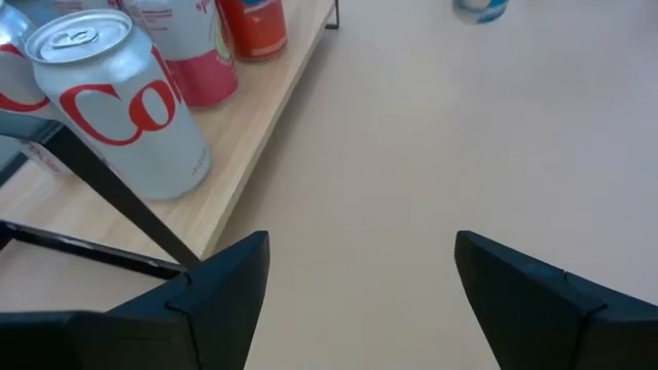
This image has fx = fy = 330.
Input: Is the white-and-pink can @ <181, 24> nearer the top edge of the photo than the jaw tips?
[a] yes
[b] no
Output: [a] yes
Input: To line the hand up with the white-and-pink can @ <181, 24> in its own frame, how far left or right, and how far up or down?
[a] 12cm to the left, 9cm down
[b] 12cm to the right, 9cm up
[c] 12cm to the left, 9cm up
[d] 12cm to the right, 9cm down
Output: [c] 12cm to the left, 9cm up
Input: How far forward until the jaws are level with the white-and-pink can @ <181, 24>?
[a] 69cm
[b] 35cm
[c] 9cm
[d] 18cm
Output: [d] 18cm
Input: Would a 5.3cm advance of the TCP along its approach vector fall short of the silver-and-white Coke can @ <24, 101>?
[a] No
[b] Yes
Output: [b] Yes
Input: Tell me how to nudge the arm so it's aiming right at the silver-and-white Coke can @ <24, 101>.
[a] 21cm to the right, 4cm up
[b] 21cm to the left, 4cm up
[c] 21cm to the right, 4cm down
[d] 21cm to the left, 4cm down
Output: [b] 21cm to the left, 4cm up
